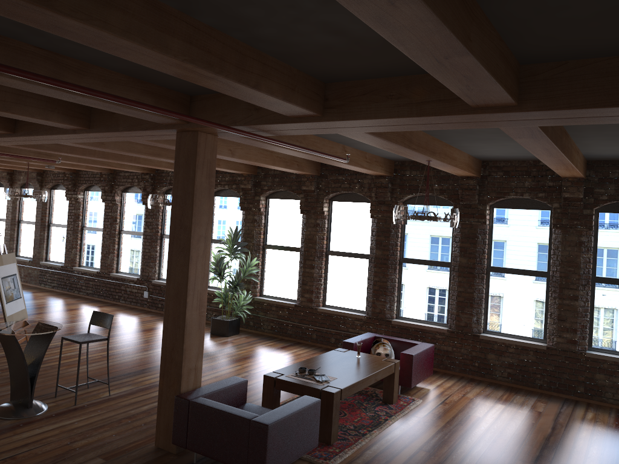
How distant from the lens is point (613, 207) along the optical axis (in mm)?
7573

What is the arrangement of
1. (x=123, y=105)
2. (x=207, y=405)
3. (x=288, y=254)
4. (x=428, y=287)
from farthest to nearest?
(x=288, y=254) > (x=428, y=287) > (x=207, y=405) > (x=123, y=105)

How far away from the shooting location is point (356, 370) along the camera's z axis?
20.8 ft

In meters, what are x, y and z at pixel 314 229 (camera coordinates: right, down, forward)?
(0.10, 0.42, 9.97)

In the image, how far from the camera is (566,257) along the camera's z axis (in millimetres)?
7716

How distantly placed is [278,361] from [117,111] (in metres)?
5.28

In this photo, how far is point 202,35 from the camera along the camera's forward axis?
3066mm

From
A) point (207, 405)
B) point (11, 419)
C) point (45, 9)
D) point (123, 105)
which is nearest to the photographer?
point (45, 9)

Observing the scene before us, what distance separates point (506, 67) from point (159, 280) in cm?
1052

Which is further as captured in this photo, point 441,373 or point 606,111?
point 441,373

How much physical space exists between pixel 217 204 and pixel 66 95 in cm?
750

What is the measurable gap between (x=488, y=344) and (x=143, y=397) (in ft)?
16.6

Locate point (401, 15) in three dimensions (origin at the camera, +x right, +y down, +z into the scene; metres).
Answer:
(0.36, -0.75, 2.10)

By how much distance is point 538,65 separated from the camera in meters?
3.42

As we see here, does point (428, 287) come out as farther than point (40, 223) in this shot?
No

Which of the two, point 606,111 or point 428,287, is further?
point 428,287

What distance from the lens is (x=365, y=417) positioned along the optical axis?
628cm

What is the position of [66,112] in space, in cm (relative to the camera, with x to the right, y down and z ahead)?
(-252, -98, 555)

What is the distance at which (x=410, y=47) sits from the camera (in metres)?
2.47

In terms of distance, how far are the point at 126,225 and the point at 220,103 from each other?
9112mm

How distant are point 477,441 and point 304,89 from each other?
4.31 m

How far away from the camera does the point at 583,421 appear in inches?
263

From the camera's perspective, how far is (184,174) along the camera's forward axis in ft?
17.0
